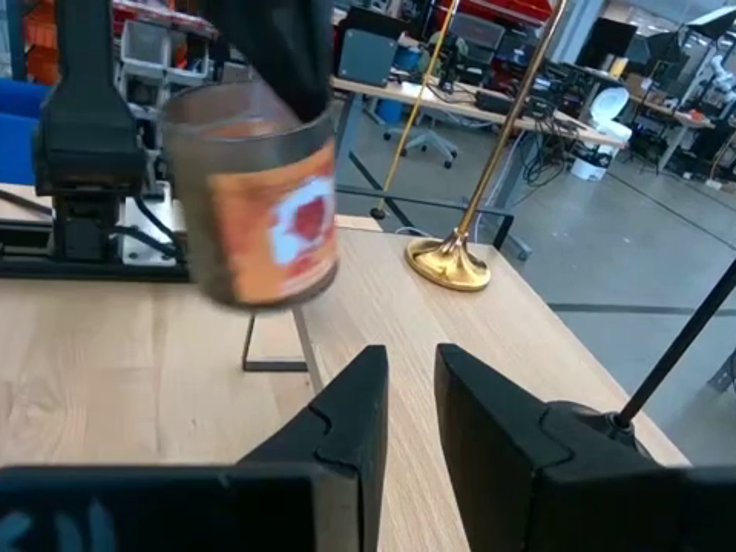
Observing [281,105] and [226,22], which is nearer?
[226,22]

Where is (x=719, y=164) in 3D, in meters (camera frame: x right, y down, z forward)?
(3.859, -1.220, 5.418)

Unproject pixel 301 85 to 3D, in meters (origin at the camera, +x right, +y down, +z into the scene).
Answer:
(-0.030, -0.086, 0.221)

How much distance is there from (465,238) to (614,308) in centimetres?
261.5

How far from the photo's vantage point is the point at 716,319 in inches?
116.22

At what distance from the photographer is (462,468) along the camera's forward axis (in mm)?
85

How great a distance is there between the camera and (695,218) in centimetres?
468.9

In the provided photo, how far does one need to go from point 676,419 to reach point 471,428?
2.410 metres

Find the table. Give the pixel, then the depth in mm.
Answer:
(397, 345), 280 mm

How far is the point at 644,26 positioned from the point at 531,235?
3.110 metres

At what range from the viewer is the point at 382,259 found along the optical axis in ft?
1.185

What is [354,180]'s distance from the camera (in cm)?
318.4

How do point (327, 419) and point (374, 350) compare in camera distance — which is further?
point (374, 350)

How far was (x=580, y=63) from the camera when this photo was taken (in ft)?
15.246

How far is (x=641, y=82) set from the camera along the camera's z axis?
5031 millimetres

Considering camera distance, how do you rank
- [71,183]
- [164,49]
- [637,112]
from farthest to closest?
[637,112] > [164,49] > [71,183]

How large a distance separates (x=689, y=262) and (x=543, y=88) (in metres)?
1.972

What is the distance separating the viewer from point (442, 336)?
0.301 metres
